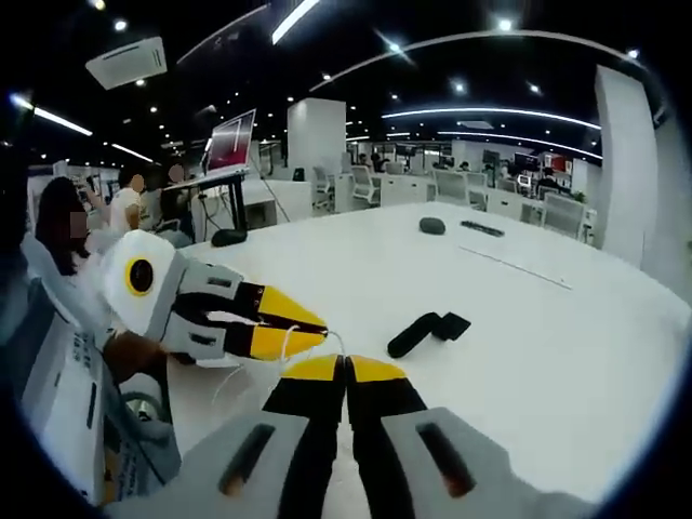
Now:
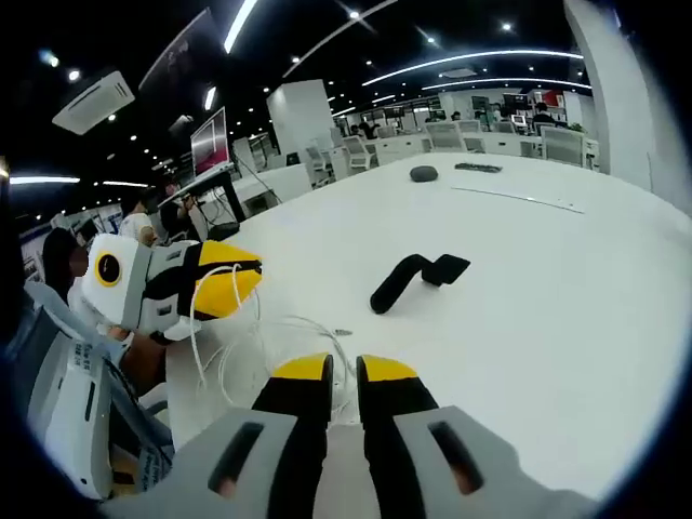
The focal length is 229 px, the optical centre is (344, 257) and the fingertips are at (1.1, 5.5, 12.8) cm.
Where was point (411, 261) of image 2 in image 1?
[427, 319]
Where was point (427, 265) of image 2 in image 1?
[438, 322]
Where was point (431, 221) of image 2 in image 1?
[438, 277]
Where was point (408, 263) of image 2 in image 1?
[424, 320]
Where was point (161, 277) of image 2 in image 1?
[198, 297]
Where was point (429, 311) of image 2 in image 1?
[436, 363]
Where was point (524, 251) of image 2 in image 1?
[518, 320]
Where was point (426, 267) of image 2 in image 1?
[438, 325]
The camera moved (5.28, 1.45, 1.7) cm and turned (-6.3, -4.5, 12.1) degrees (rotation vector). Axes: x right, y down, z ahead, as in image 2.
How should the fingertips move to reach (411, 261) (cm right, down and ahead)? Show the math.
Match in image 1: (427, 319)
Lens distortion: too large to triangulate
Depth by eye ~ 19.1 cm
Right of the camera ~ 5.8 cm
Down from the camera ~ 0.3 cm
Offset = (right, down, depth) - fingertips = (5.8, 0.3, 19.1) - (1.1, 5.5, 12.8) = (4.7, -5.2, 6.3) cm
Between the fingers? no
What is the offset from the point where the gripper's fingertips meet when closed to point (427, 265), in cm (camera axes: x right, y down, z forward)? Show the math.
Match in image 1: (438, 322)
Lens distortion: too large to triangulate
Depth by eye ~ 19.7 cm
Right of the camera ~ 7.5 cm
Down from the camera ~ 0.7 cm
Offset = (right, down, depth) - fingertips = (7.5, 0.7, 19.7) - (1.1, 5.5, 12.8) = (6.4, -4.8, 6.9) cm
Between the fingers? no
